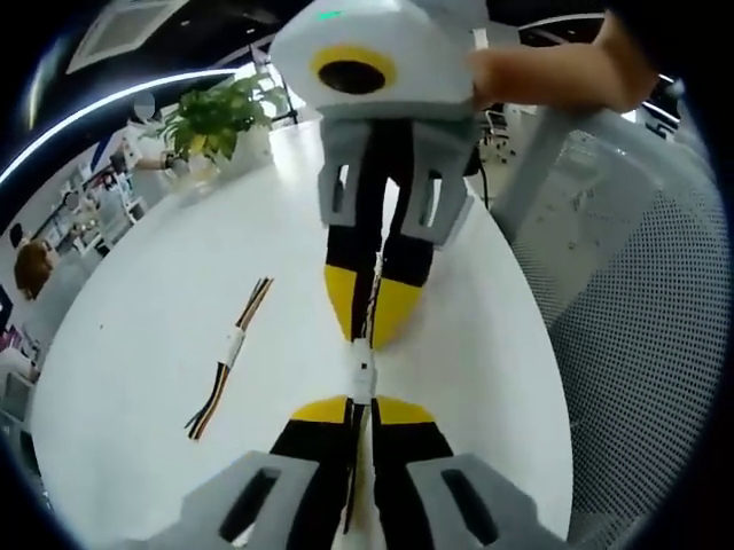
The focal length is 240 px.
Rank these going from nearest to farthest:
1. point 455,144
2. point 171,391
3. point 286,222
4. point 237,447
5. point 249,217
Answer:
1. point 455,144
2. point 237,447
3. point 171,391
4. point 286,222
5. point 249,217

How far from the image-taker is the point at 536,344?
0.134 m

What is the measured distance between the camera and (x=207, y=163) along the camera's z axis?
20.26 inches

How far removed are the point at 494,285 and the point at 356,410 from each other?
14.2cm

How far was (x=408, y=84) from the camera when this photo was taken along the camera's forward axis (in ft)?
0.213

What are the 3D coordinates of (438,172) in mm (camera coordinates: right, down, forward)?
(35, -53, 102)

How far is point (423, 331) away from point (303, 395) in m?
0.090

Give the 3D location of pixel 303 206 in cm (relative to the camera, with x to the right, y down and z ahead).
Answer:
(-8.7, -11.2, 32.7)

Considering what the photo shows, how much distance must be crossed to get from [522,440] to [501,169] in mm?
3059

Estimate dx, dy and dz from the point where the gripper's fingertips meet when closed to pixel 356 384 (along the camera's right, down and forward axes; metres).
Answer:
(-0.002, 0.007, 0.007)

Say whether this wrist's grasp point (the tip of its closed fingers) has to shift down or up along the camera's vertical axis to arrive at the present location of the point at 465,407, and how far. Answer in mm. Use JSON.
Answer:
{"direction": "down", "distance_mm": 20}

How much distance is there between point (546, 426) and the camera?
3.71 inches

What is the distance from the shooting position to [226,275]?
0.243 meters

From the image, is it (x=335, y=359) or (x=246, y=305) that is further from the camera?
(x=246, y=305)

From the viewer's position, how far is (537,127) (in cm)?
16.8

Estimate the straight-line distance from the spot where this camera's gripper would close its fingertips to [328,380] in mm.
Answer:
31

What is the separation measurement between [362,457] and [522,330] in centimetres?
13.4

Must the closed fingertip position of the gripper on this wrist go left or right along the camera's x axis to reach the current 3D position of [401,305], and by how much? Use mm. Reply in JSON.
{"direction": "right", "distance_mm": 22}

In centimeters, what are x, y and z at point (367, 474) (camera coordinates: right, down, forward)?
(0.2, 10.2, 10.1)

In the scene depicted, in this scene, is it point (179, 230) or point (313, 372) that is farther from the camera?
point (179, 230)

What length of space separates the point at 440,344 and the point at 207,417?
0.576 ft

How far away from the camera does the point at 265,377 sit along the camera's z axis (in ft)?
0.495

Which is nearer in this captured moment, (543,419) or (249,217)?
(543,419)

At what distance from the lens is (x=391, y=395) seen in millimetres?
132

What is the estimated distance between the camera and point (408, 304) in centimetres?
12.3

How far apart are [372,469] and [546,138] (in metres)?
0.317

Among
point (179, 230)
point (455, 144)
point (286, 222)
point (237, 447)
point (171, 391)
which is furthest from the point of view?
point (179, 230)
